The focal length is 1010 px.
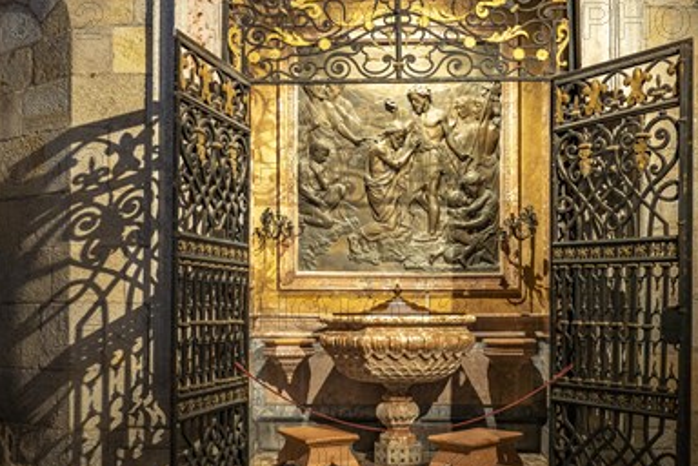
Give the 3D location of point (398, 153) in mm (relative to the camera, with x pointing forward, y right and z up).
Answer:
(6703, 334, 527)

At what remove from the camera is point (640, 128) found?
4.34 meters

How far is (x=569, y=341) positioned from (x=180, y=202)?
1.87m

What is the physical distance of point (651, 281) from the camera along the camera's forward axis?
14.9ft

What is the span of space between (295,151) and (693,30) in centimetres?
296

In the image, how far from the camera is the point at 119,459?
4657 mm

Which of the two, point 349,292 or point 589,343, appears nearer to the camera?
point 589,343

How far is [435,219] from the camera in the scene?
6706 millimetres

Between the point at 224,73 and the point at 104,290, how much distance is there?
1140mm

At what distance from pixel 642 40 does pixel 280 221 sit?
2.87 meters

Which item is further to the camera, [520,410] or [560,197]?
[520,410]

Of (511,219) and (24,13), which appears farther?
(511,219)

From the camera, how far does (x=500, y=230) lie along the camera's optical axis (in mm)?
6648

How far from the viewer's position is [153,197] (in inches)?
184

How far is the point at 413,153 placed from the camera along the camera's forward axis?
6.73 metres

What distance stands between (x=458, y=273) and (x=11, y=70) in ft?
10.1

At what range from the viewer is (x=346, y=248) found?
6765 millimetres

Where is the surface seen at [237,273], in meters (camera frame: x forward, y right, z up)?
(4.68, -0.51, -0.19)

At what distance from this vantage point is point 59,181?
481cm

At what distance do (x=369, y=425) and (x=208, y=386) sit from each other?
2.53 metres

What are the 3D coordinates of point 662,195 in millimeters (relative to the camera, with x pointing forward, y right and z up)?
(4668, 1471, 175)
